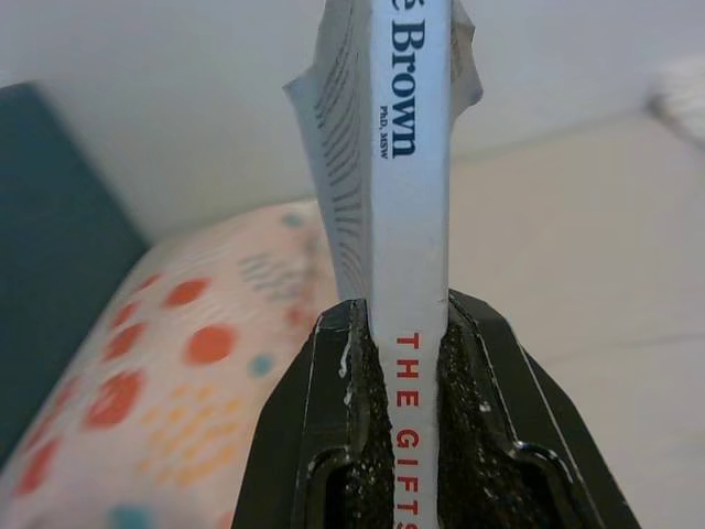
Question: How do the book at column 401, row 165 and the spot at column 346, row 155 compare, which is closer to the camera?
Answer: the book at column 401, row 165

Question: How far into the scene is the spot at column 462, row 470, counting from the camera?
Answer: 6.7 cm

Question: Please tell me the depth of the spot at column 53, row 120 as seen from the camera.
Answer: 95.0 cm

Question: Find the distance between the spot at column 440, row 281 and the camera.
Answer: 7.6 cm

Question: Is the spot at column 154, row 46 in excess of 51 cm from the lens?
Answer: yes

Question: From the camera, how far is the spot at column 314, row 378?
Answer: 7.0 cm

